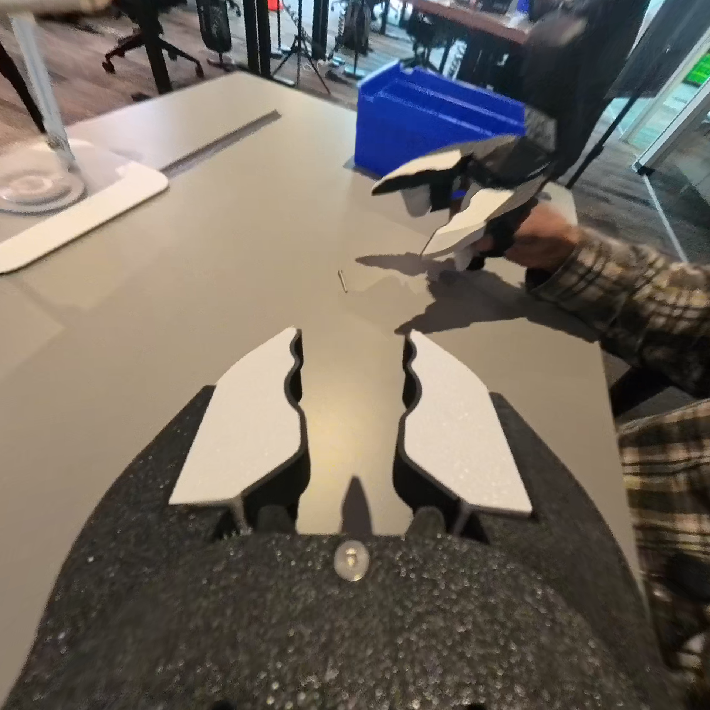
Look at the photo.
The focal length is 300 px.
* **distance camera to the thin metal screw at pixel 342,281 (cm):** 33.8
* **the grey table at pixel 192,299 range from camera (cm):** 28.6
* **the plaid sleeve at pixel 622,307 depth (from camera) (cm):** 33.8
